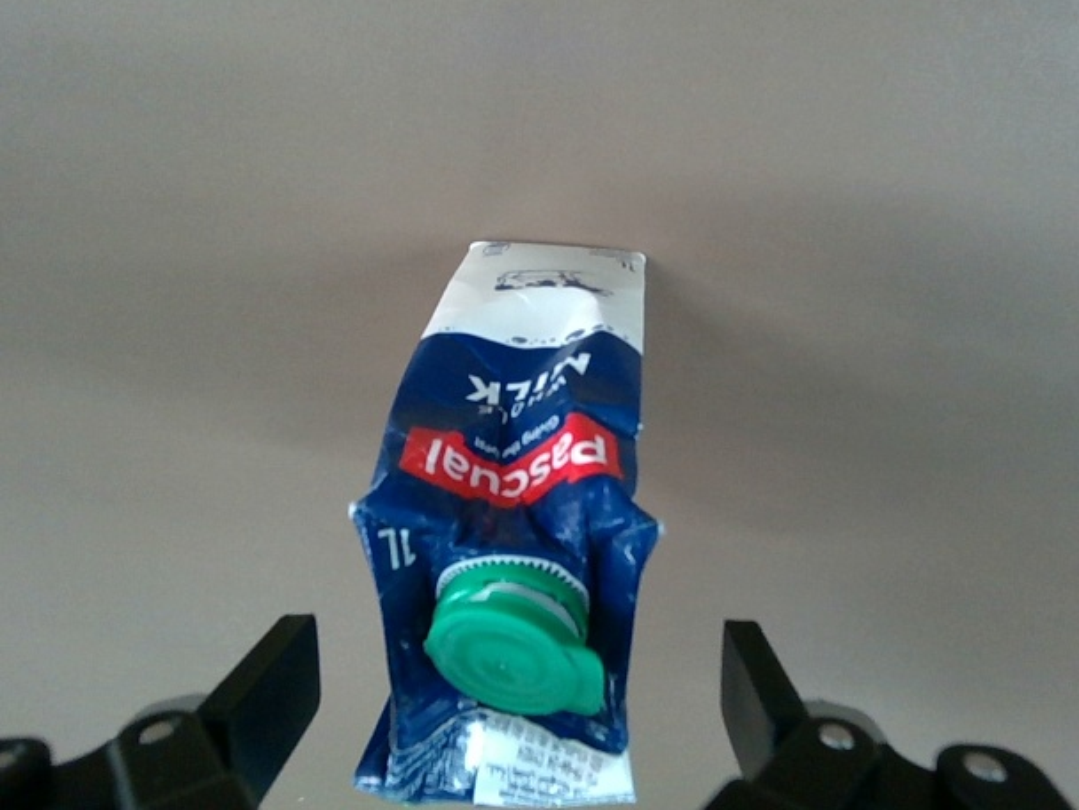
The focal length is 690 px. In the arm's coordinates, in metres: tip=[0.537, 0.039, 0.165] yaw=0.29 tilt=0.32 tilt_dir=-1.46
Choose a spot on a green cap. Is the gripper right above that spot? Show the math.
Green cap: at (511, 638)
Going straight down, the gripper lands at: (527, 636)
Offset right in the picture ≈ 0.001 m
Offset up in the picture ≈ 0.029 m
Picture right, in the arm's axes = (cos(yaw), sin(yaw)) = (cos(0.29), sin(0.29)) = (0.958, 0.286)
Picture up, in the arm's axes = (-sin(yaw), cos(yaw)) = (-0.286, 0.958)
Move = offset right × picture right + offset up × picture up = 0.001 × (0.958, 0.286) + 0.029 × (-0.286, 0.958) = (-0.007, 0.028) m
New position = tip + move = (0.537, 0.039) + (-0.007, 0.028) = (0.530, 0.067) m
Length of the move = √((-0.007)² + 0.028²) = 0.029 m
Lined up (within 0.02 m)? 0.029 ≥ 0.02, so no
